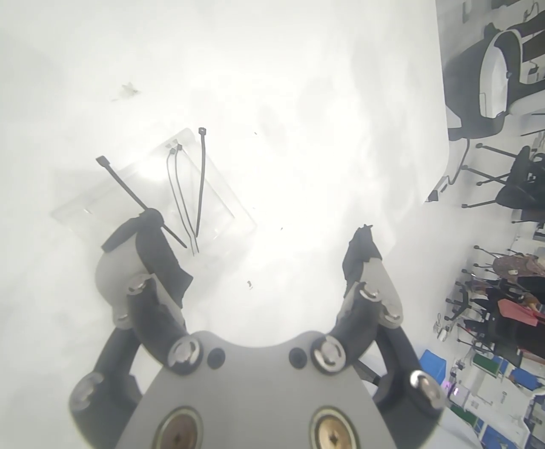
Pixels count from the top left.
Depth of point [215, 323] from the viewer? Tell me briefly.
Point [215, 323] lies at roughly 8.4 inches from the camera.
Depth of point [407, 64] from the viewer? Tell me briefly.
Point [407, 64] lies at roughly 11.9 inches from the camera.
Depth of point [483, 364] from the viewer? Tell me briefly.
Point [483, 364] lies at roughly 154.2 inches from the camera.
